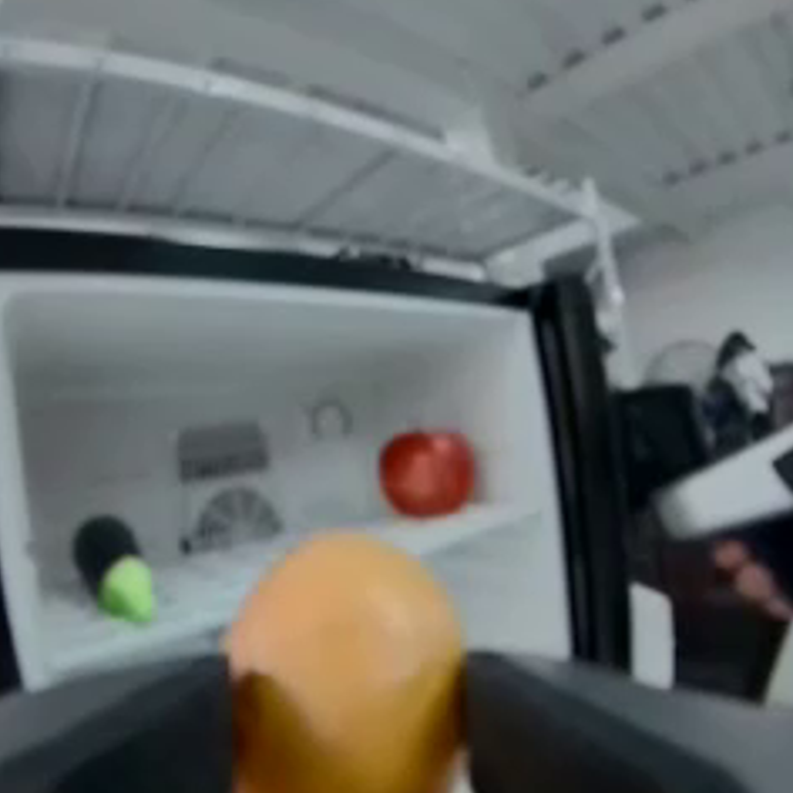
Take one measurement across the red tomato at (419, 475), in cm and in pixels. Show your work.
Physical size ≈ 7.7 cm
Edge pixels: (381, 475), (478, 475)
Size in pixels = 478 - 381 = 97 px
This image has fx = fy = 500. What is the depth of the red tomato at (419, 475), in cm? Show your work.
Distance from the camera = focal length × physical size / size in pixels = 500 × 7.7 / 97 = 39.7 cm
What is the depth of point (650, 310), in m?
4.310
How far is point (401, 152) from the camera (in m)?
1.170
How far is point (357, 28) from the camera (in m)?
1.756
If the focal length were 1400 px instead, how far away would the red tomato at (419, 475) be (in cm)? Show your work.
Distance from the camera = focal length × physical size / size in pixels = 1400 × 7.7 / 97 = 111.1 cm
